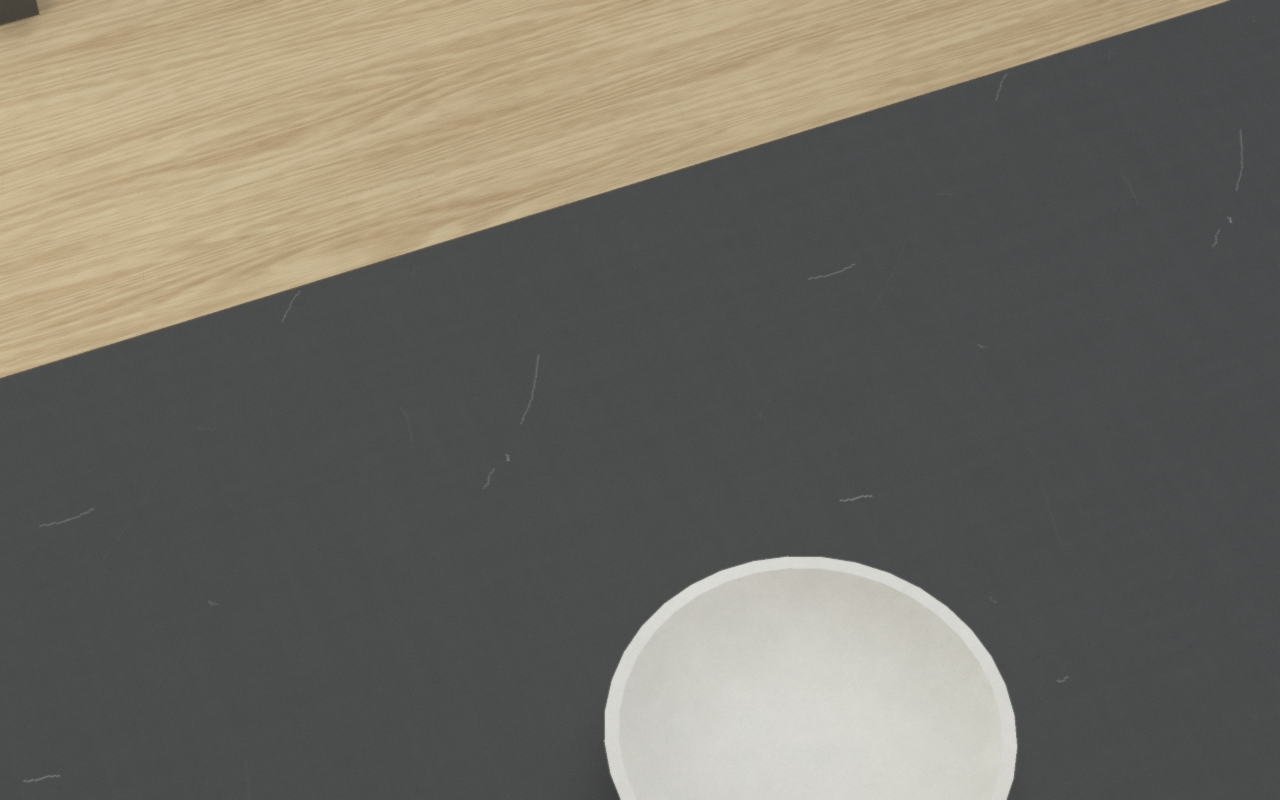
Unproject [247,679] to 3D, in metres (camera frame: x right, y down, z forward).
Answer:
(-0.087, 0.062, 0.614)

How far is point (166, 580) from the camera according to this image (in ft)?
2.065

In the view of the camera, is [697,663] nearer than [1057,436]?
Yes

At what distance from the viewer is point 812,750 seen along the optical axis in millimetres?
601

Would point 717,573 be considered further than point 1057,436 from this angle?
No

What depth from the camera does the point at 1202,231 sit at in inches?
27.38

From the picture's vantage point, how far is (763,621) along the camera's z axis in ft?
2.005

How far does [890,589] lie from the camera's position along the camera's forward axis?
60.5 cm

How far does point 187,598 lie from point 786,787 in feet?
0.467

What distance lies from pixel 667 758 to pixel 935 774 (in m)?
0.058

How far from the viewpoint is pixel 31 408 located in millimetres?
658

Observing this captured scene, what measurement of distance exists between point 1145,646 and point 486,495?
154 mm

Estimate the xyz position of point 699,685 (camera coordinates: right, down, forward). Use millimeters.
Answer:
(13, 62, 606)

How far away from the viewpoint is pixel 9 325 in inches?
61.81

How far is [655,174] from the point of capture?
164.4cm

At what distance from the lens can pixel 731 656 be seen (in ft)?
2.001

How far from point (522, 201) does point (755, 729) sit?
104.8cm

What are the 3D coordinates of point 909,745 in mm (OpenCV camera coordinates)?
(58, 75, 601)

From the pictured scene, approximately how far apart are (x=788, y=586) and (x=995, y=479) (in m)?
0.068

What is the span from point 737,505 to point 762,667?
4.7 centimetres
